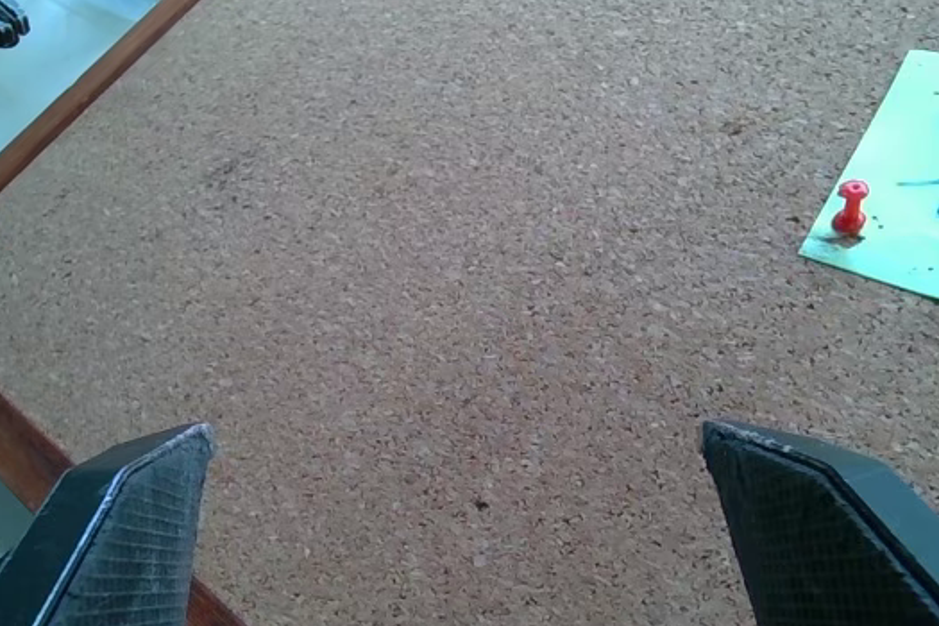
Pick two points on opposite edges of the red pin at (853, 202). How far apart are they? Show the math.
Physical span ≈ 1.4 cm
Endpoints: (846, 236), (858, 180)
Span in pixels = √((858 − 846)² + (236 − 180)²) = 57 px
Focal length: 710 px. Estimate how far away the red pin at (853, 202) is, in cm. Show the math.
Depth = focal length × physical span ÷ span in pixels = 710 × 1.4 ÷ 57 = 17.4 cm
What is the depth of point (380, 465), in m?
0.176
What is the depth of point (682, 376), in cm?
16.8
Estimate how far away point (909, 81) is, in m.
0.189
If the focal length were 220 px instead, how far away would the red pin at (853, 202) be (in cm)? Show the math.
Depth = focal length × physical span ÷ span in pixels = 220 × 1.4 ÷ 57 = 5.4 cm
